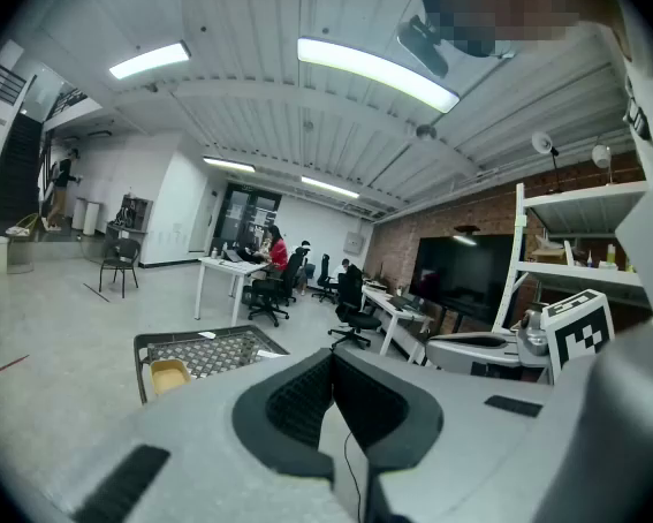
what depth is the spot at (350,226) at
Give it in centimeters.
Looks like 511.6 centimeters.
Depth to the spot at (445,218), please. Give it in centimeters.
Somewhere near 237.6 centimeters.
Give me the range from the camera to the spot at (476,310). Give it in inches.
It's about 46.4 inches away.
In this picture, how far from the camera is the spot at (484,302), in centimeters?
Estimated at 112.2 centimeters.
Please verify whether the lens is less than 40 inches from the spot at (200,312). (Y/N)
N
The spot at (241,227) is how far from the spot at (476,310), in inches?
It's about 224.4 inches.
